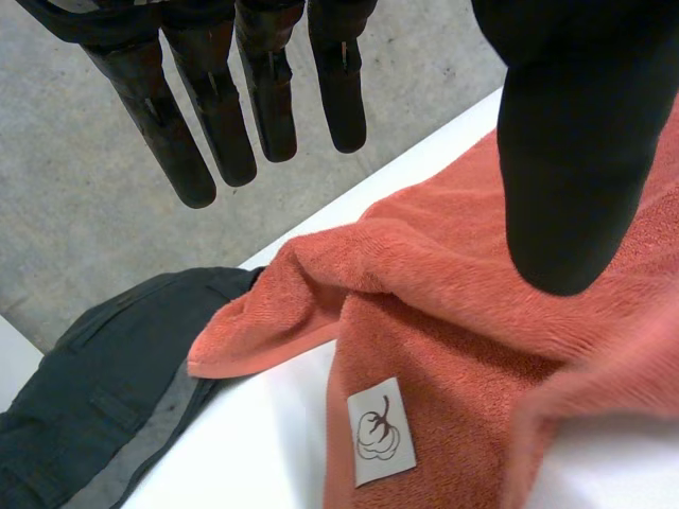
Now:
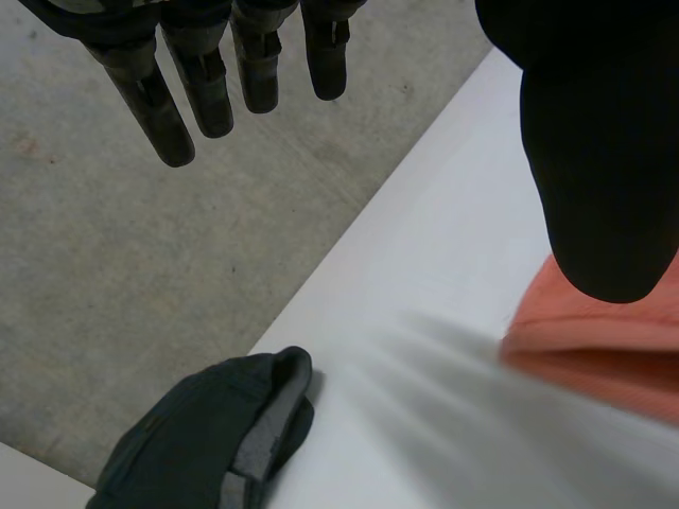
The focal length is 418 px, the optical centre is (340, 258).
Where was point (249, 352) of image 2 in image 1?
hidden
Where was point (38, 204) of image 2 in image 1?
[63, 66]
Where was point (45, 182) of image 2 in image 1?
[75, 47]
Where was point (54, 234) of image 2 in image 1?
[71, 102]
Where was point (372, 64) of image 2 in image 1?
[424, 37]
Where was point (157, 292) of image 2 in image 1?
[156, 189]
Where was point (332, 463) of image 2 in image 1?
[287, 372]
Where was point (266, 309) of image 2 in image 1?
[254, 238]
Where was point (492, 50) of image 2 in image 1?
hidden
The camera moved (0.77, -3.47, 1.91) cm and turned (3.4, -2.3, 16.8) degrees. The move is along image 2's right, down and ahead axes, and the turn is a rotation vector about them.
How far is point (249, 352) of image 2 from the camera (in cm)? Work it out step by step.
Same point in image 1: hidden, so can't triangulate
Depth ≈ 64.8 cm
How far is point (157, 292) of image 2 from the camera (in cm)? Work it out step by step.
Same point in image 1: (156, 189)
Lens distortion: small
Corrected for the turn = (156, 189) rotated by (-3.4, 2.3, -16.8) degrees = (168, 267)
Disparity in y = 267 − 292 = -25 px
Pixels from centre = 267 − 258 = 9 px
Depth = (focal length × move down − pixels from centre × move ahead) ÷ disparity = (418 × (-3.47) − 9 × 1.91) ÷ (-25) = (-1450.46 − 17.19) ÷ (-25) = -1467.65 ÷ (-25) = 58.7 cm
